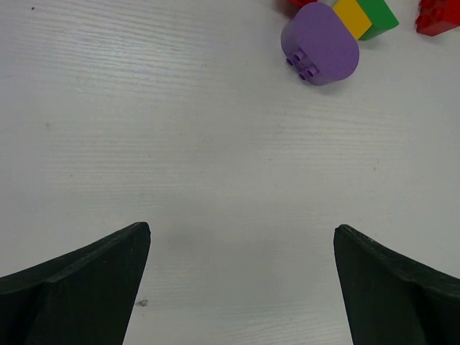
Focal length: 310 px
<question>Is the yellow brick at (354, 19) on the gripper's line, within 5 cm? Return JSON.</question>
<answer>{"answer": false}</answer>
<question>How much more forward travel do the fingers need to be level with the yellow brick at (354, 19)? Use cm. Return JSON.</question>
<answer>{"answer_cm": 17.5}</answer>
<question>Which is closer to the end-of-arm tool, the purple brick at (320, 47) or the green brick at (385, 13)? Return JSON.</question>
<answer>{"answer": "purple brick"}</answer>
